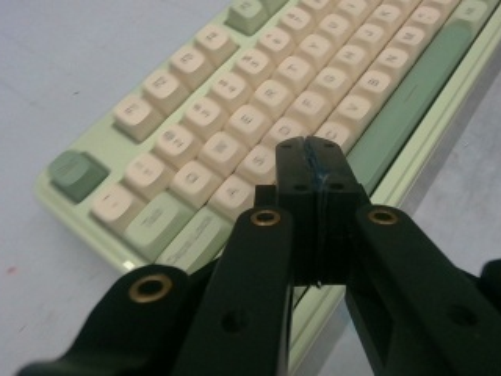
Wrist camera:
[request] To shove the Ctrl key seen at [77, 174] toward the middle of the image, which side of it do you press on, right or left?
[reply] left
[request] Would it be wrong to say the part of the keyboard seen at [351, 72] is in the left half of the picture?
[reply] yes
